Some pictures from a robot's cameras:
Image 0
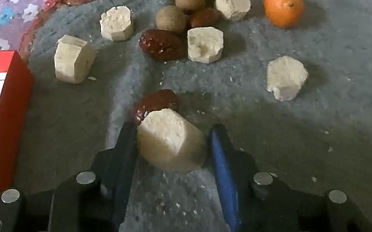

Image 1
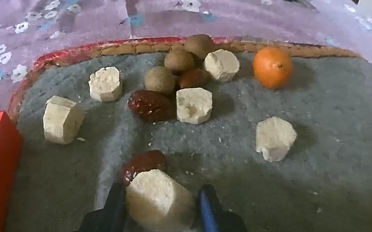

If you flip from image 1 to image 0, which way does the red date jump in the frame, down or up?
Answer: up
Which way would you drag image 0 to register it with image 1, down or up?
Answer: down
